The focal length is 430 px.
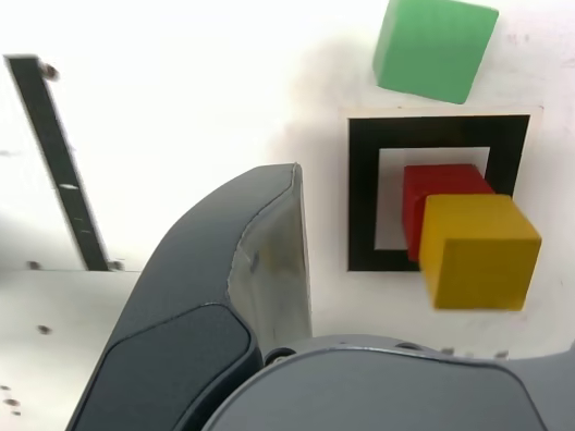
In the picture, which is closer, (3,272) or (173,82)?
(173,82)

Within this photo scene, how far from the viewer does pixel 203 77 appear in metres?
0.232

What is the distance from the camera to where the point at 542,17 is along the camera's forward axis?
20.0 centimetres

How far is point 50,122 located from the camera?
0.837 ft

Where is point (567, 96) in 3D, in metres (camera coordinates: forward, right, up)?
(0.217, 0.147, 0.063)

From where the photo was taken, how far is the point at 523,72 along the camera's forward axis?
213mm

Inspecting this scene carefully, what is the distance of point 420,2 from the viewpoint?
16.8cm

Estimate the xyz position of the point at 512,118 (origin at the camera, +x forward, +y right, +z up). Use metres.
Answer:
(0.226, 0.122, 0.053)

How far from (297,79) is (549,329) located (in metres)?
0.246

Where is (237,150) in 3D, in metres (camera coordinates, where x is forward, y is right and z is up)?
(0.252, -0.029, 0.038)

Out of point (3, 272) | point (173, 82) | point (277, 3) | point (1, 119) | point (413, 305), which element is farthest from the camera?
point (3, 272)

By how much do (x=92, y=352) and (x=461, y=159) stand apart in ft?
1.060

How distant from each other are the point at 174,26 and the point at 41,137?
11.2 cm

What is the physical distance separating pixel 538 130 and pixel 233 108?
16.9 centimetres

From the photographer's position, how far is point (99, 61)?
0.233m

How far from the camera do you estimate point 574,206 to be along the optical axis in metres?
0.248

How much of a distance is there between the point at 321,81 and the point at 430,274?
0.377 feet

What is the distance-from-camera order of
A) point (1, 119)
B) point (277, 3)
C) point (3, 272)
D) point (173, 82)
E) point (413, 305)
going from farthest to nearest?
point (3, 272) > point (413, 305) > point (1, 119) > point (173, 82) > point (277, 3)

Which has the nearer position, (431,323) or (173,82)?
(173,82)

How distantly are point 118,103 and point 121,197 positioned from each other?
0.206ft

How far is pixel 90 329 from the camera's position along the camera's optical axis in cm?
34.4

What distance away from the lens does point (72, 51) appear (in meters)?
0.232

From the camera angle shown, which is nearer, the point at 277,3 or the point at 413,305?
the point at 277,3
